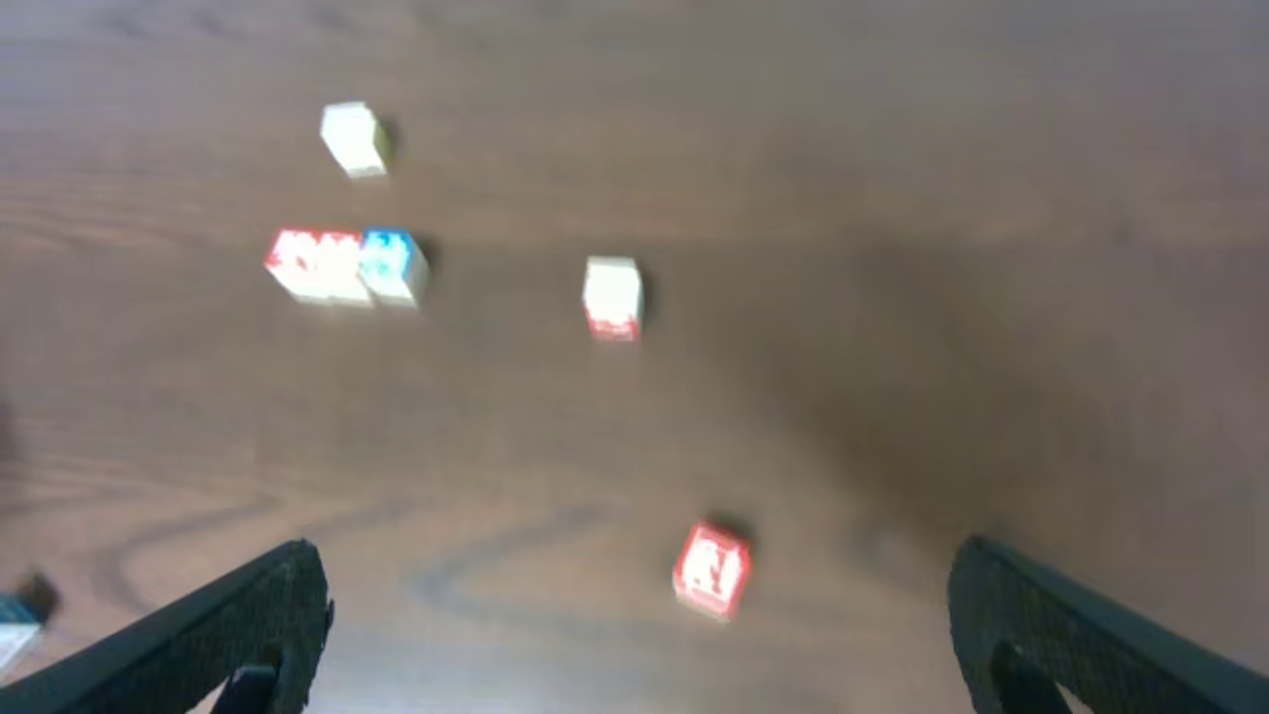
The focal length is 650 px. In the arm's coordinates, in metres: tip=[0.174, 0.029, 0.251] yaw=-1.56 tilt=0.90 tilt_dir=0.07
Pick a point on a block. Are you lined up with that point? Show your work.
Block: pixel (615, 286)
Spot straight below the gripper: (666, 652)
Error right in the picture ~ -0.027 m
Error up in the picture ~ 0.200 m
Picture right, in the arm's axes = (cos(yaw), sin(yaw)) = (cos(-1.56), sin(-1.56)) = (0.011, -1.000)
Picture up, in the arm's axes = (-sin(yaw), cos(yaw)) = (1.000, 0.011)
Move = error right * picture right + error up * picture up = -0.027 * (0.011, -1.000) + 0.200 * (1.000, 0.011) = (0.200, 0.029) m
Target = tip + move = (0.174, 0.029) + (0.200, 0.029) = (0.374, 0.058) m
Distance to move = sqrt(0.200**2 + 0.029**2) = 0.202 m
Lined up (within 0.02 m)? 0.202 >= 0.02, so no
